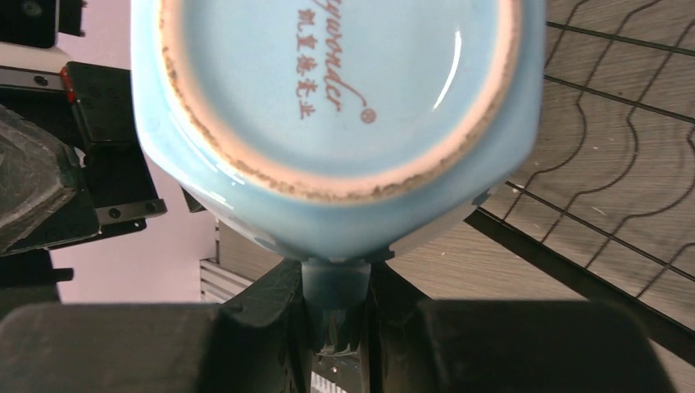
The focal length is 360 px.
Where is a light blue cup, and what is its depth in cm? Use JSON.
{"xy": [336, 115], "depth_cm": 6.5}
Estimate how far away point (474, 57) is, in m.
0.065
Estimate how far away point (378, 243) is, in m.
0.070
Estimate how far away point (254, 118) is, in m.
0.065
